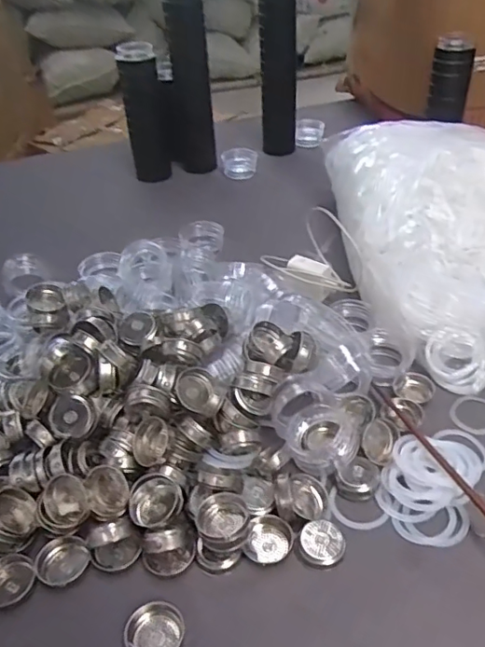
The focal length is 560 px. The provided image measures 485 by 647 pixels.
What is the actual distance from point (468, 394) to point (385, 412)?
0.326ft

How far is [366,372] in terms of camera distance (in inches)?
24.36

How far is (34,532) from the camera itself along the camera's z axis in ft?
1.647

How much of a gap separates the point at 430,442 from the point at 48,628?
38.0 centimetres

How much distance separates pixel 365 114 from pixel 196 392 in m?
0.984

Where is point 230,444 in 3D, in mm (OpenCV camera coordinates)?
(-11, 118, 542)

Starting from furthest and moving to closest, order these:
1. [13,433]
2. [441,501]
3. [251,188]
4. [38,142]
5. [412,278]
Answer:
[38,142] > [251,188] > [412,278] > [13,433] > [441,501]

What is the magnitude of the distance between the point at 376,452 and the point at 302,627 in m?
0.190

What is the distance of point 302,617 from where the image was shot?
44.3 cm

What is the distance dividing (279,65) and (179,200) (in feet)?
1.048

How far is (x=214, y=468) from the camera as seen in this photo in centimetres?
54.1

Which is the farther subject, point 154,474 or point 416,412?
point 416,412

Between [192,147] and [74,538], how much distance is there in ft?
2.690

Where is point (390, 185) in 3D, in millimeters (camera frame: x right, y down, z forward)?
(197, -182, 751)

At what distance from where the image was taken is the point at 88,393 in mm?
572

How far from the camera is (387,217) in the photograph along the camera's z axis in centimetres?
72.9

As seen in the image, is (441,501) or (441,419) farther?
(441,419)

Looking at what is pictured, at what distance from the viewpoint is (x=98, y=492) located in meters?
0.516

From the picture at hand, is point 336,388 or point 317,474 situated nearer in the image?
point 317,474

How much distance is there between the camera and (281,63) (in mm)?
1090

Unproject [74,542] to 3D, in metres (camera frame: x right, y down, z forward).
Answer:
(-0.152, 0.198, 0.504)

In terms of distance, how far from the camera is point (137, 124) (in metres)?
1.052

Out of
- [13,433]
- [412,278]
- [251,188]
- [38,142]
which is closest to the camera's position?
[13,433]
